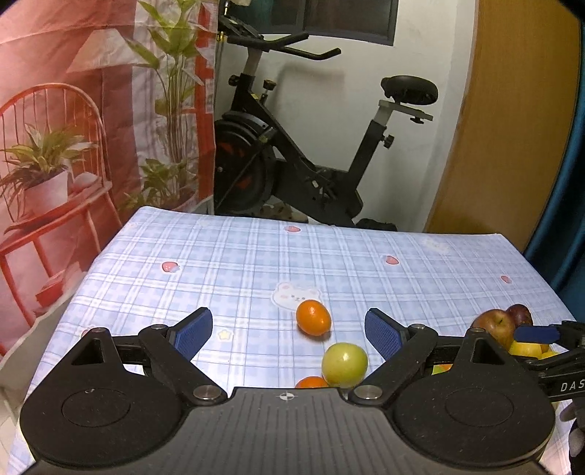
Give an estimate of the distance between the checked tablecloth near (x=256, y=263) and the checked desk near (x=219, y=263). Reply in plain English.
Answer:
Straight line: 0.054 metres.
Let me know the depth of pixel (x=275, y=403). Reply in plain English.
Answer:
0.056 metres from the camera.
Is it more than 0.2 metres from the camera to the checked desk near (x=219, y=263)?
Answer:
Yes
